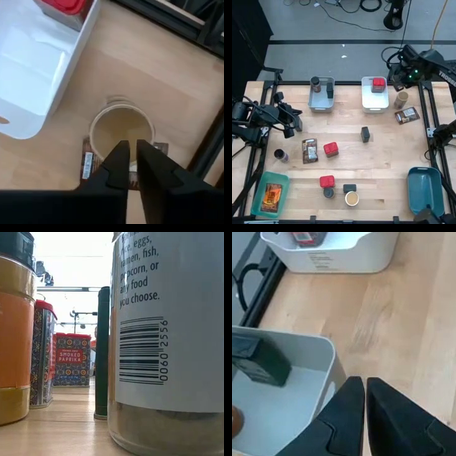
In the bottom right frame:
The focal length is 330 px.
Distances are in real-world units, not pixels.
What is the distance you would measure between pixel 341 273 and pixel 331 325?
96 mm

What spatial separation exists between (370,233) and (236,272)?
68.69 inches

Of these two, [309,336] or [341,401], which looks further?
[309,336]

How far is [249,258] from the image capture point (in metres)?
2.024

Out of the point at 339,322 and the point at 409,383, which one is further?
the point at 339,322

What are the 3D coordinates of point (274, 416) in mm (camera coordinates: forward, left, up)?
(412, 88, -91)

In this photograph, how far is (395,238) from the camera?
50.0 centimetres

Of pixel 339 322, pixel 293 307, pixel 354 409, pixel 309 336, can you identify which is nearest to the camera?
pixel 354 409

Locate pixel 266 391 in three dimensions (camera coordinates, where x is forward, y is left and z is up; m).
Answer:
(0.434, 0.104, -0.063)

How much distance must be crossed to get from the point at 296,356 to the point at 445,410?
0.187m

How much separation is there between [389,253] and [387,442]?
43.4 centimetres

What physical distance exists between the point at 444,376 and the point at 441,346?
0.040m

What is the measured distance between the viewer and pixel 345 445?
0.207 ft

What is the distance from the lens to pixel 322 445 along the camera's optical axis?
0.206 feet

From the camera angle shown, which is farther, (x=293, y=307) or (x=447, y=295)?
(x=293, y=307)

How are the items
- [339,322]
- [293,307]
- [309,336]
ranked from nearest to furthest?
[309,336] → [339,322] → [293,307]

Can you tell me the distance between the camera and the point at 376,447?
0.090 meters

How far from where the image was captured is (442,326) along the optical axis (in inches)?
16.03

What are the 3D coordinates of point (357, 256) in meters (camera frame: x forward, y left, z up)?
(0.457, -0.019, 0.122)

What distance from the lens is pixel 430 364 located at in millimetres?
386

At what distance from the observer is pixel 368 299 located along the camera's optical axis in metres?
0.466

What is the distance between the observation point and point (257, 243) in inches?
81.93
